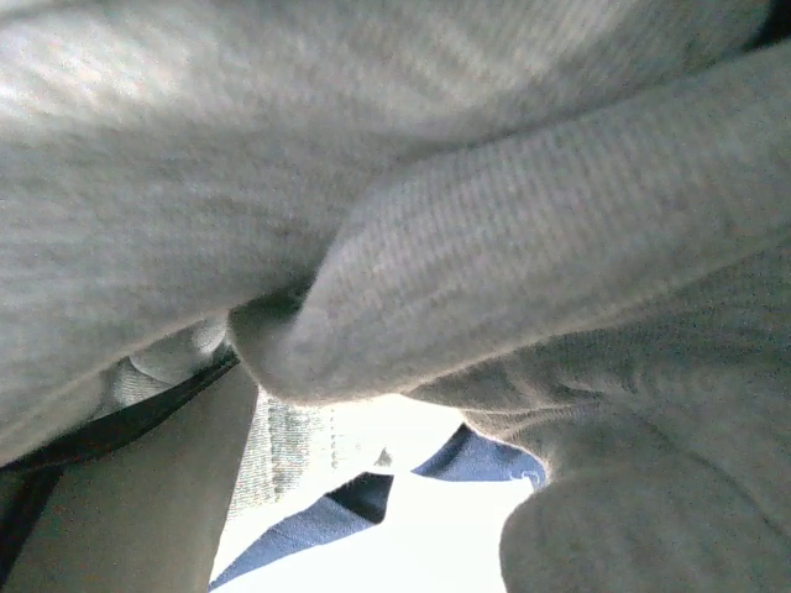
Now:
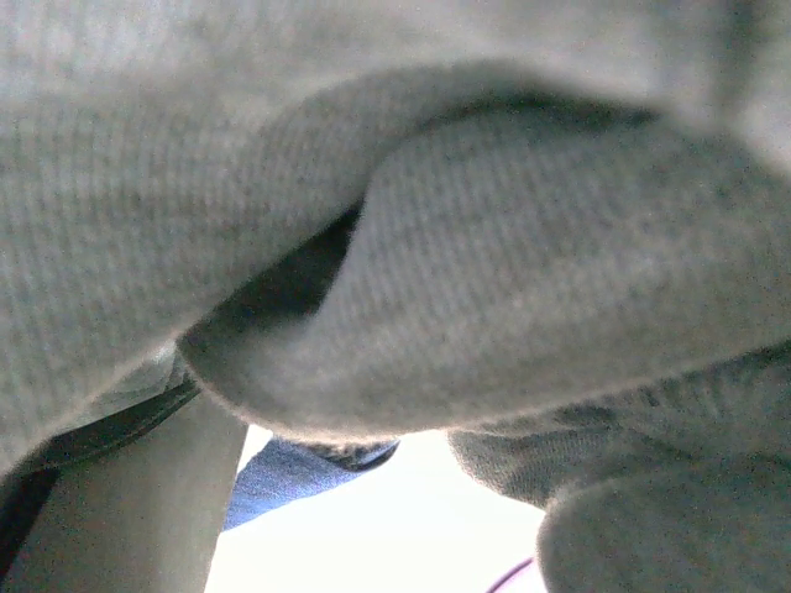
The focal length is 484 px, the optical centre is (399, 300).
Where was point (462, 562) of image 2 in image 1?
out of view
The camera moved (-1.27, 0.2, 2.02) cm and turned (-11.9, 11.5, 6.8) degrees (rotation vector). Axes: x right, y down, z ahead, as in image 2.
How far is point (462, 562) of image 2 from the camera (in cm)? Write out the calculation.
Same point in image 1: out of view, so can't triangulate
Depth by eye ~ 45.6 cm
